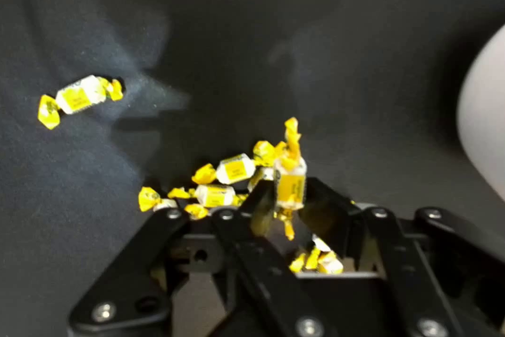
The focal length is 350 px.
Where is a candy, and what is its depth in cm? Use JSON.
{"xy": [87, 92], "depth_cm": 19.6}
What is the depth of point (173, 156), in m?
0.232
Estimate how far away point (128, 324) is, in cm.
8.0
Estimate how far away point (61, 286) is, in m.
0.257
